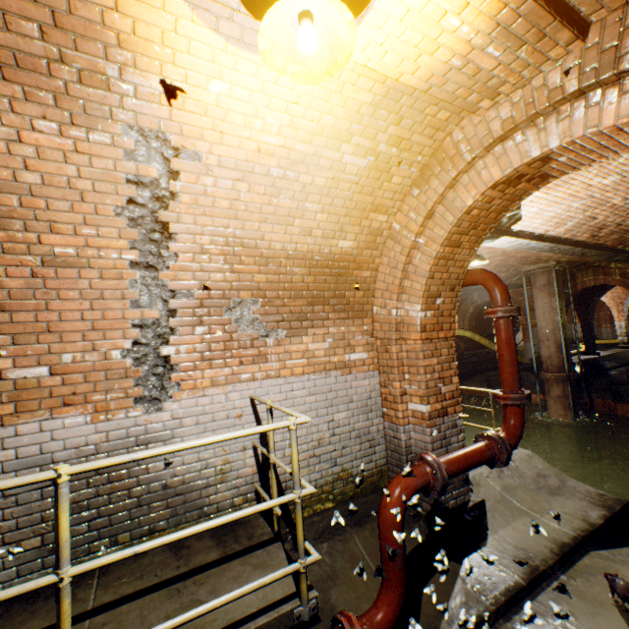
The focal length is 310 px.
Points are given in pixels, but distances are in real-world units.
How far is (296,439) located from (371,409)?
230cm

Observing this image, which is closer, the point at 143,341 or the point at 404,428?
the point at 143,341

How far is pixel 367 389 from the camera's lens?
430 cm

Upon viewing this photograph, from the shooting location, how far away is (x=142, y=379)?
3.03 m

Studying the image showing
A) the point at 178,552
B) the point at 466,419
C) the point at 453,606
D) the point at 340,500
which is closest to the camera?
the point at 178,552

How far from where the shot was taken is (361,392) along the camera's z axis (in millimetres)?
4254

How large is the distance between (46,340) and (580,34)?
4713 mm

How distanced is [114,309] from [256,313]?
136 centimetres

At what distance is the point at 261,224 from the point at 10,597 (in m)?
3.02

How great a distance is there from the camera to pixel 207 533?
3.06 metres

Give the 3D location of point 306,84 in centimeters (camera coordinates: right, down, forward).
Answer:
(-5, -132, 179)

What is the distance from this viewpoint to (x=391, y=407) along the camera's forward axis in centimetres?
417

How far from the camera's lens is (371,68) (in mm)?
2311

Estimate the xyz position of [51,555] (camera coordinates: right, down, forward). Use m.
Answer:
(-2.19, 2.01, 2.62)

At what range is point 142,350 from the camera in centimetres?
304

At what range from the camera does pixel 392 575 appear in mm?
2598

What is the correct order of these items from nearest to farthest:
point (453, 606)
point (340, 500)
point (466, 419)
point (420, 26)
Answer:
point (420, 26), point (453, 606), point (340, 500), point (466, 419)

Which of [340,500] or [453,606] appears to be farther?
[340,500]

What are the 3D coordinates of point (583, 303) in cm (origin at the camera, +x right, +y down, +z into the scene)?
(1588, -67, 1858)

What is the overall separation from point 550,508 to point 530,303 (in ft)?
47.5

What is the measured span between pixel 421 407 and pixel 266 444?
1.94 metres

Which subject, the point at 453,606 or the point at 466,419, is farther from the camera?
the point at 466,419

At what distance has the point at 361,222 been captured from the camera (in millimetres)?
3781
